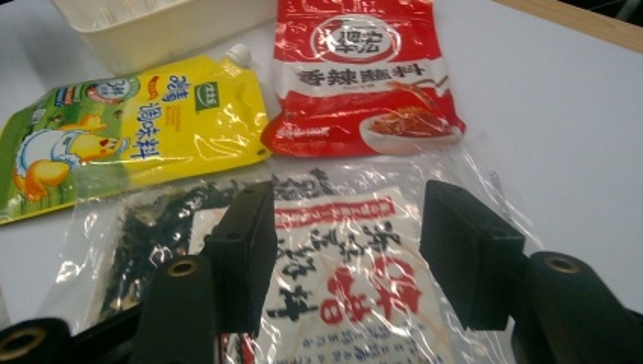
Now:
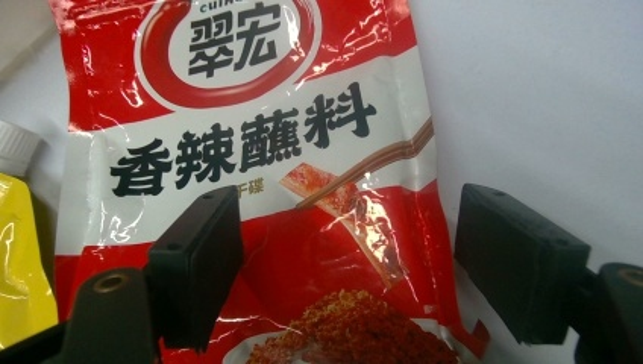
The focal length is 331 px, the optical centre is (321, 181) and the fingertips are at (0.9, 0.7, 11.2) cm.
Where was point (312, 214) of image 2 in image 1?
[401, 91]
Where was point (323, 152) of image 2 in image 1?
[402, 78]
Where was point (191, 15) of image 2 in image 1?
[341, 29]
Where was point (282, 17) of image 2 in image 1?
[383, 38]
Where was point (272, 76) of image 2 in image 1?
[376, 57]
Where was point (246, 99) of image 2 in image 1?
[363, 63]
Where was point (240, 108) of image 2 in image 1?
[359, 65]
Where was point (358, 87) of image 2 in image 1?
[417, 64]
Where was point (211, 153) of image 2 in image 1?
[345, 77]
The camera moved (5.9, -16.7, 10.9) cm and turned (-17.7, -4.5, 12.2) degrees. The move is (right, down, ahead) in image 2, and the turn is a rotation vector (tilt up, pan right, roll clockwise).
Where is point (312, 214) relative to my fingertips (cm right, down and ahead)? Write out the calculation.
Same point in image 1: (401, 91)
Lens distortion: small
With the camera's turn undone = (401, 91) rotated by (17.7, 4.5, -12.2) degrees = (407, -58)
Shift in y = -58 - 214 = -272 px
Pixels from centre = -58 - 181 = -239 px
Depth = (focal length * move down - pixels from centre * move ahead) / shift = (331 * (-16.7) - (-239) * 10.9) / (-272) = (-5527.7 - (-2605.1)) / (-272) = -2922.6 / (-272) = 10.7 cm
Right of the camera = (x - centre x) * depth / focal length = (312 - 321) * 10.7 / 331 = -0.3 cm
Down from the camera = (y - centre y) * depth / focal length = (214 - 181) * 10.7 / 331 = 1.1 cm
From the fingertips = (right, down, depth) - fingertips = (-0.3, 1.1, 10.7) - (0.9, 0.7, 11.2) = (-1.2, 0.4, -0.5) cm
If I closed now, would that point be between the fingertips? yes
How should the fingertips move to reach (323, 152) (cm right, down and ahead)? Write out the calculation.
Same point in image 1: (402, 78)
Lens distortion: small
With the camera's turn undone = (402, 78) rotated by (17.7, 4.5, -12.2) degrees = (406, -76)
Shift in y = -76 - 152 = -228 px
Pixels from centre = -76 - 181 = -257 px
Depth = (focal length * move down - pixels from centre * move ahead) / shift = (331 * (-16.7) - (-257) * 10.9) / (-228) = (-5527.7 - (-2801.3)) / (-228) = -2726.4 / (-228) = 12.0 cm
Right of the camera = (x - centre x) * depth / focal length = (323 - 321) * 12.0 / 331 = 0.1 cm
Down from the camera = (y - centre y) * depth / focal length = (152 - 181) * 12.0 / 331 = -1.1 cm
From the fingertips = (right, down, depth) - fingertips = (0.1, -1.1, 12.0) - (0.9, 0.7, 11.2) = (-0.8, -1.8, 0.8) cm
If I closed now, would that point be between the fingertips? maybe
